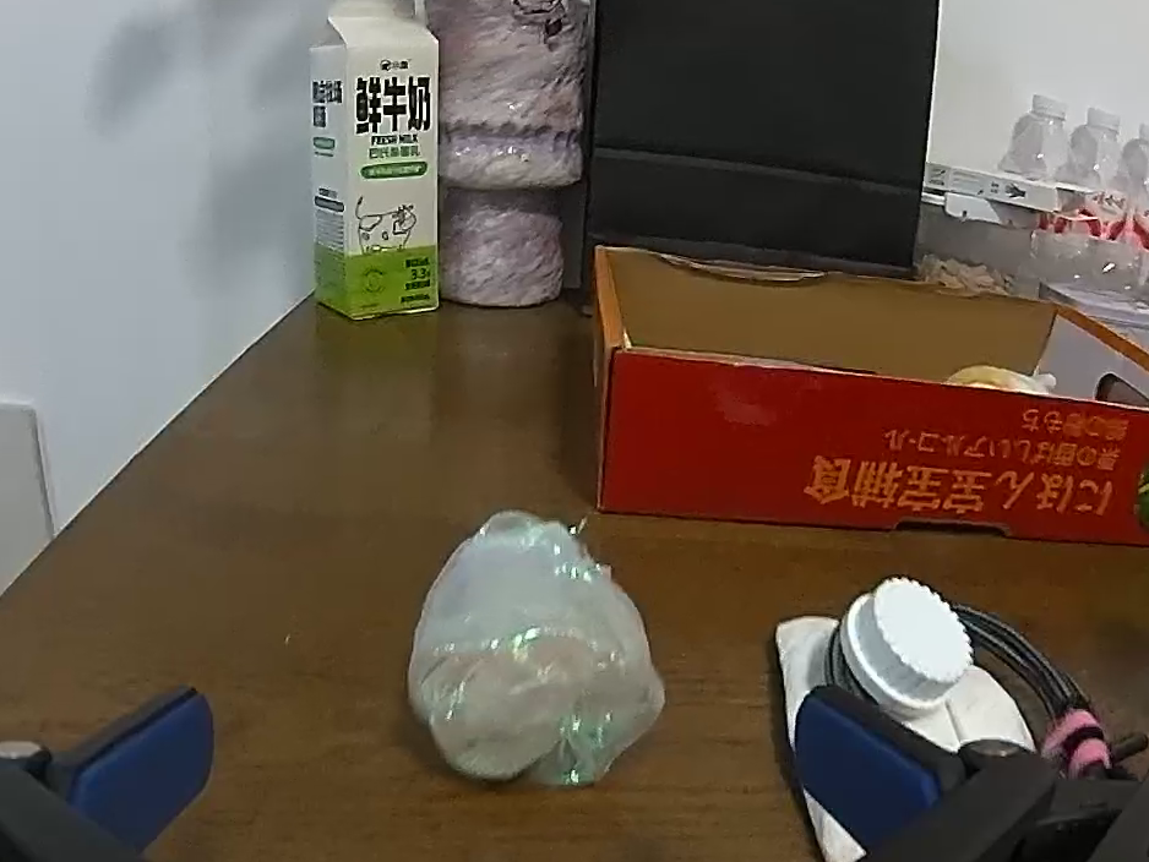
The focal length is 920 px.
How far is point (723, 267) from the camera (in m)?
0.558
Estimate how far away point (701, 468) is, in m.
0.370
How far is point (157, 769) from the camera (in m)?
0.119
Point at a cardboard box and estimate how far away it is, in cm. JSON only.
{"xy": [744, 401], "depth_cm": 35.5}
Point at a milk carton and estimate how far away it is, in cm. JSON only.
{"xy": [376, 69], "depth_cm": 58.4}
